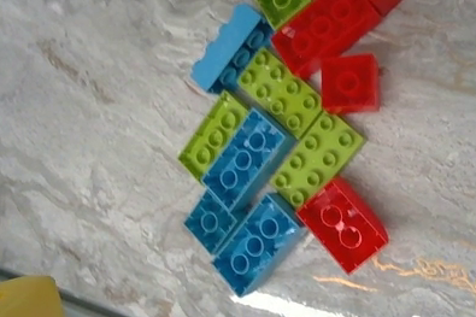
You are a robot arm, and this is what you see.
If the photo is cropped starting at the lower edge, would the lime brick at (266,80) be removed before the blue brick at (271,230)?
No
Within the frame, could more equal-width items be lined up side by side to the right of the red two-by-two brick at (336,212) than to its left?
No
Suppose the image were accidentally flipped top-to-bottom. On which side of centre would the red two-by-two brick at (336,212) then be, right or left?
Right
